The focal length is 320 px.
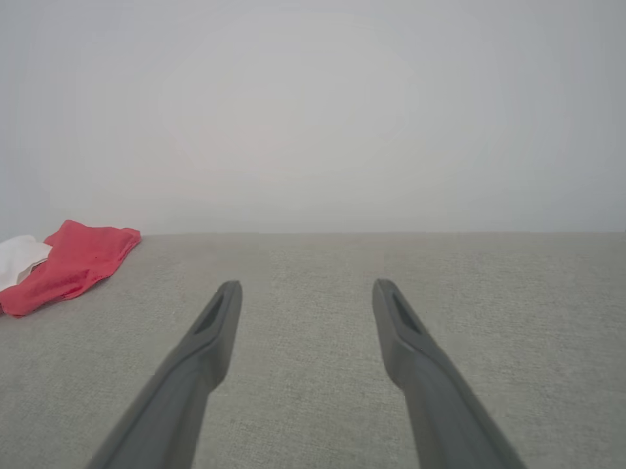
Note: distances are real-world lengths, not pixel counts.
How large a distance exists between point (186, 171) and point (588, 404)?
2.115ft

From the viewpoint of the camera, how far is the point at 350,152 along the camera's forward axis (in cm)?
53.9

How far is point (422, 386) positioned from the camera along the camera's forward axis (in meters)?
0.07

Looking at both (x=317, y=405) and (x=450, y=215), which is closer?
(x=317, y=405)

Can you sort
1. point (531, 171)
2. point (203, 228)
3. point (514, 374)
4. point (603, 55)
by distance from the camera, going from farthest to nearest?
point (203, 228) > point (531, 171) > point (603, 55) > point (514, 374)

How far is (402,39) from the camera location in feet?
1.43

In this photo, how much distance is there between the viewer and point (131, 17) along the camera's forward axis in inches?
19.23

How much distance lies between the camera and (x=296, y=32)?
1.499 ft

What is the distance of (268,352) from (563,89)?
1.637ft

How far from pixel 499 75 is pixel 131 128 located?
0.62 metres

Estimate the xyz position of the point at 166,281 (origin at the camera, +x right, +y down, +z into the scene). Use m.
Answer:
(-0.185, 0.060, 0.397)

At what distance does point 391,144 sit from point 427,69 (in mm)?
116

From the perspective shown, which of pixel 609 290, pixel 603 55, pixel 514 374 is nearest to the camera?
pixel 514 374

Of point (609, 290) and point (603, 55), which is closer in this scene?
point (609, 290)

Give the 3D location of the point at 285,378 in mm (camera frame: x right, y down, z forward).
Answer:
(-22, 113, 250)

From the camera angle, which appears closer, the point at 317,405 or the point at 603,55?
the point at 317,405

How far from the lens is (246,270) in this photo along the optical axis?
0.39 metres

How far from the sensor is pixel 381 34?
0.44 meters

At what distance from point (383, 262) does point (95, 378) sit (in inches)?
11.97

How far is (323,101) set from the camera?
19.78 inches

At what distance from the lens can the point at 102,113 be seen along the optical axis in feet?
1.95

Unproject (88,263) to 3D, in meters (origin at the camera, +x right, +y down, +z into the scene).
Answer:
(-0.314, 0.041, 0.432)

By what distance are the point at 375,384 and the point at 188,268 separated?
285 millimetres
